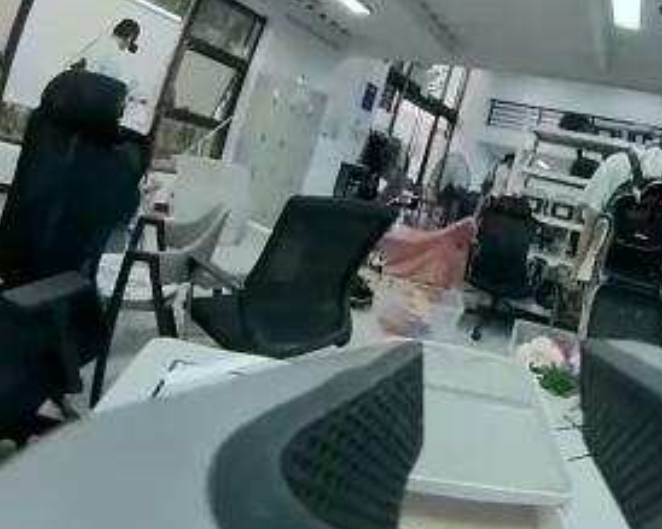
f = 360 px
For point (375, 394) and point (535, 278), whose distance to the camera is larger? Point (535, 278).
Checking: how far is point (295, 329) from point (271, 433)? 4.2 feet.
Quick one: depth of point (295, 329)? 4.4 feet.
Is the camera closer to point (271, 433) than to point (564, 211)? Yes.
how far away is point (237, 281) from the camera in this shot 4.0 feet.
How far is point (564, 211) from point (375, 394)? 11.0 feet.
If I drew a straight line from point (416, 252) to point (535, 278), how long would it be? 3.4 feet.
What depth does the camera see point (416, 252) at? 9.1 feet.
